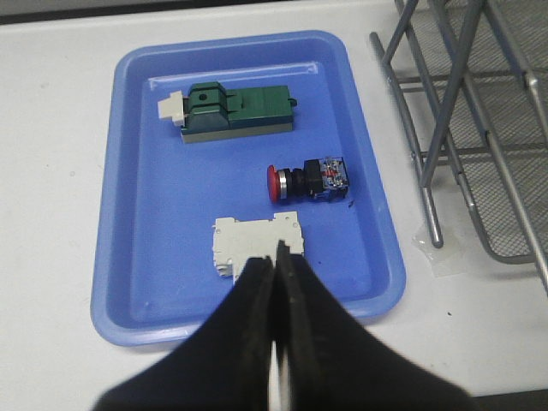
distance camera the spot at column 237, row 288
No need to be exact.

10 centimetres.

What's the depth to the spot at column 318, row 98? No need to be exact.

48 centimetres.

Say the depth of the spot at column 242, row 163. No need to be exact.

44 centimetres.

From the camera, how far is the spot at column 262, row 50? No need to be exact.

49 centimetres.

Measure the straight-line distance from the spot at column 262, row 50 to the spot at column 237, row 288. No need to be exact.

43 centimetres.

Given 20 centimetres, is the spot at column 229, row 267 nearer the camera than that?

Nope.

